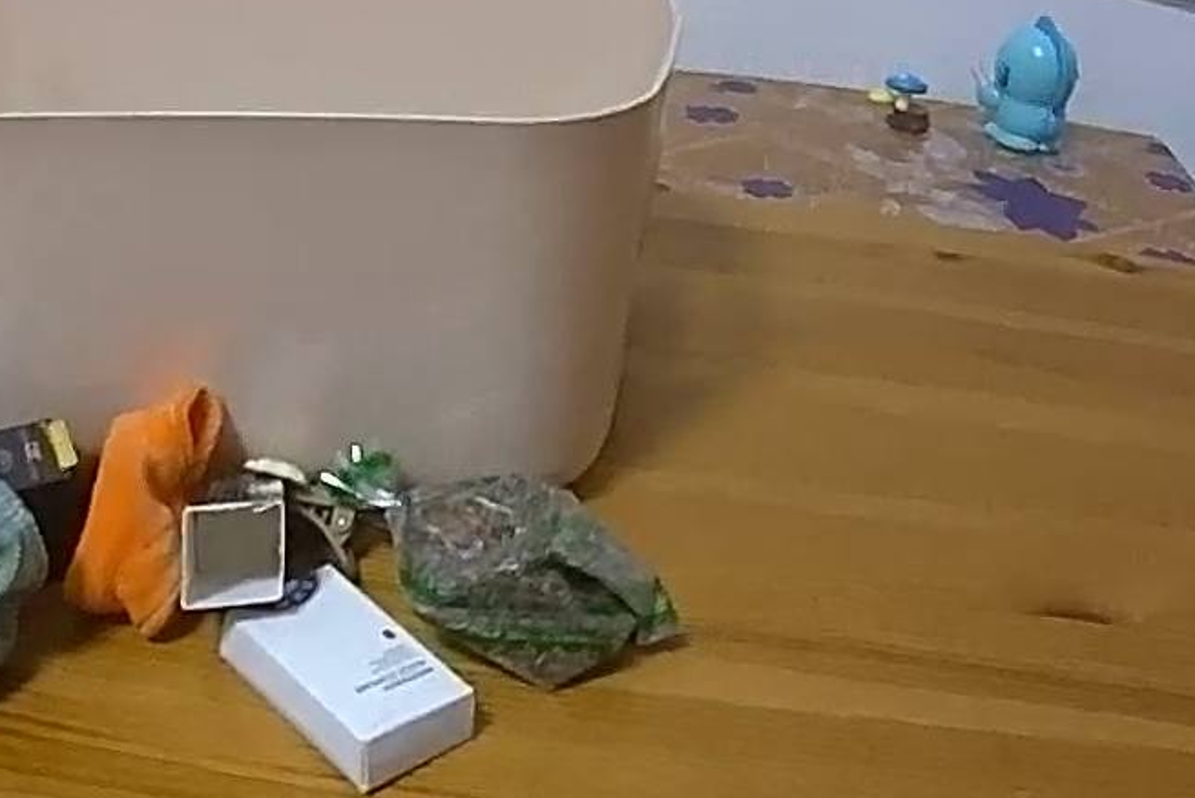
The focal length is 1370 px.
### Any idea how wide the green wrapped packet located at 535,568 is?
4.8cm

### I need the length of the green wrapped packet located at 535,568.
6.8cm

